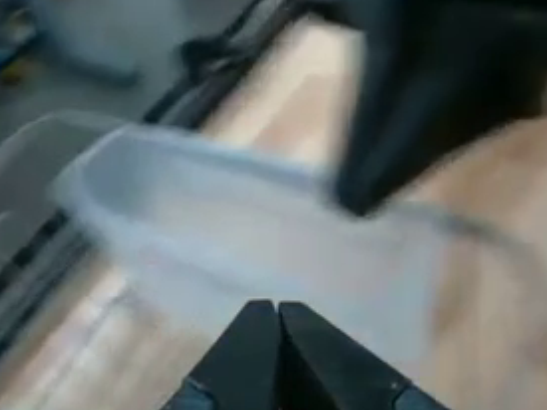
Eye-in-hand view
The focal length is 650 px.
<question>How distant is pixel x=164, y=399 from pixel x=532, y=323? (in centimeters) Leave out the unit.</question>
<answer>22.3</answer>
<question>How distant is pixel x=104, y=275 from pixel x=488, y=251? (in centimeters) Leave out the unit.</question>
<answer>27.0</answer>
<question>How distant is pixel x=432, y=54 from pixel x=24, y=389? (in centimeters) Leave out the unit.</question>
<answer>36.4</answer>
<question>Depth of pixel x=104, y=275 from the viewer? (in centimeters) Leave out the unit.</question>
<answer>48.0</answer>
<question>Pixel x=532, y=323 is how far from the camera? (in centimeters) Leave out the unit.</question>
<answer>36.9</answer>
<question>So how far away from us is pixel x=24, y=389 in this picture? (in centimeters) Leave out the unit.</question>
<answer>43.7</answer>
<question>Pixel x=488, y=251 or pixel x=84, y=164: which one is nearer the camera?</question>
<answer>pixel x=84, y=164</answer>
